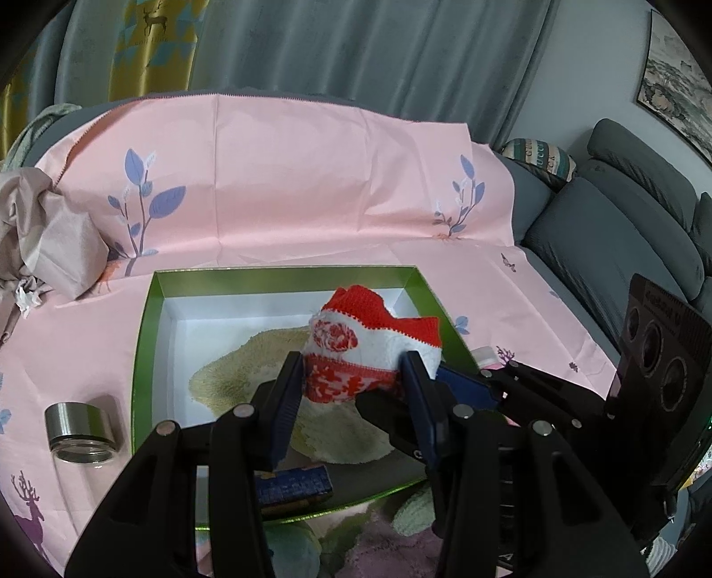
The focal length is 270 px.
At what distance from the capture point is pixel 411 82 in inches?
30.38

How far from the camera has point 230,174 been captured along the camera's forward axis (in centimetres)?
31.8

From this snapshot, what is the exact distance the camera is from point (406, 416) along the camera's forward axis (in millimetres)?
98

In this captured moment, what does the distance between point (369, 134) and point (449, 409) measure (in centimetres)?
44.8

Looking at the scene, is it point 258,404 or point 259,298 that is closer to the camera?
point 258,404

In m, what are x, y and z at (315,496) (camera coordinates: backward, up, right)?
(-0.132, -0.126, -0.026)

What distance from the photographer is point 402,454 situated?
210 millimetres

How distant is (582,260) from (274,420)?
2.995 ft

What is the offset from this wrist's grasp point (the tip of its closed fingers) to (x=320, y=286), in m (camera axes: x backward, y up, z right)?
(-0.145, 0.039, -0.037)

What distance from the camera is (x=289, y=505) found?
0.123 m

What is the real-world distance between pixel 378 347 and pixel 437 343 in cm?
3.7

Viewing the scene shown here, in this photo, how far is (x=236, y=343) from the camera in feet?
0.811

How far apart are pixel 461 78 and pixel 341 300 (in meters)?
1.247

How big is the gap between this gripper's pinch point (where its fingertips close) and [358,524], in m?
0.150

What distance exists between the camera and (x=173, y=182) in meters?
0.279

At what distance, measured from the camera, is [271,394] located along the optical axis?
0.279ft

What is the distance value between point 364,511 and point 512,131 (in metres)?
1.605

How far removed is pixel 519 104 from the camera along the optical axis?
0.975 meters

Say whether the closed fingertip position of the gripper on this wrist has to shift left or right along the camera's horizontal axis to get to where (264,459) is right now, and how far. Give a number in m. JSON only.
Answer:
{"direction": "left", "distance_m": 0.025}

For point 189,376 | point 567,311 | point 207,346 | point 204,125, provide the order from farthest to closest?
point 567,311 > point 204,125 > point 207,346 > point 189,376

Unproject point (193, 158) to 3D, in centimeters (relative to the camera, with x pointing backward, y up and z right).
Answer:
(-28.3, 17.4, -21.6)

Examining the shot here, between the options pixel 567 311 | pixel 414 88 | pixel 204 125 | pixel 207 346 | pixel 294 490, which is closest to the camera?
pixel 294 490

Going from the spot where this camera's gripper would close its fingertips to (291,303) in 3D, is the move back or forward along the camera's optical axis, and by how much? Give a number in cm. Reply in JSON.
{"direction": "forward", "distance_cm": 14.8}

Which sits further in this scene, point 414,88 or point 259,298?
point 414,88

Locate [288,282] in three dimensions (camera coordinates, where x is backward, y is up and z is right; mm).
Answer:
(-256, 8, -66)

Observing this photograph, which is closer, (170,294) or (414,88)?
(170,294)

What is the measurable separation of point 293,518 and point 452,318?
12.66 inches
